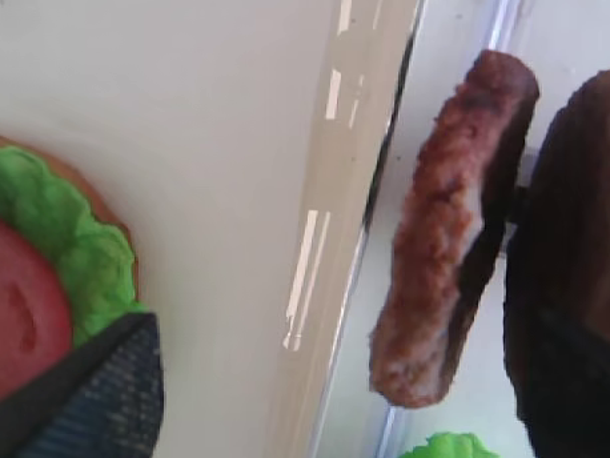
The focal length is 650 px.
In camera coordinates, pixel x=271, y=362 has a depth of 0.238m.
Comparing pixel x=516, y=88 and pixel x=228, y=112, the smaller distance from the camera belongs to pixel x=516, y=88.
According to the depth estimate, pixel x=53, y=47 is 0.220m from the camera.
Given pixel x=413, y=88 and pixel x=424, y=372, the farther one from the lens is pixel x=413, y=88.
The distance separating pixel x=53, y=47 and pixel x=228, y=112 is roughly 0.061m.
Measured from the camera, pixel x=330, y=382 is 0.237m away.
